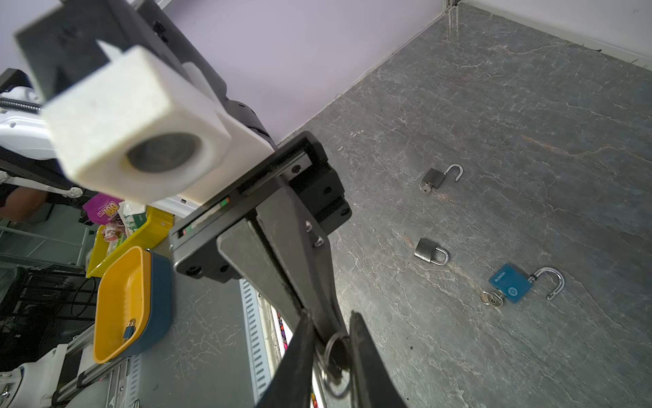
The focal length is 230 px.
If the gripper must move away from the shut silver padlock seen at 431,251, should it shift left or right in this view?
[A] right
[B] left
[B] left
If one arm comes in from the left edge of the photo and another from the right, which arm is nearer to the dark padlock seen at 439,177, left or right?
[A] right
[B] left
[A] right
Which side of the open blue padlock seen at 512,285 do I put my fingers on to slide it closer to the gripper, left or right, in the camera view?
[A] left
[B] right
[B] right
